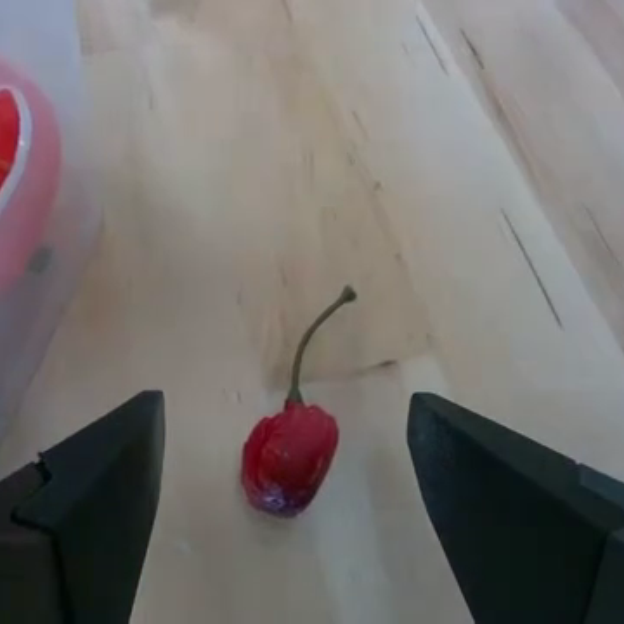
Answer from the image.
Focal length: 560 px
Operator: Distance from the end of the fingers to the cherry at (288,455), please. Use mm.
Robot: 9
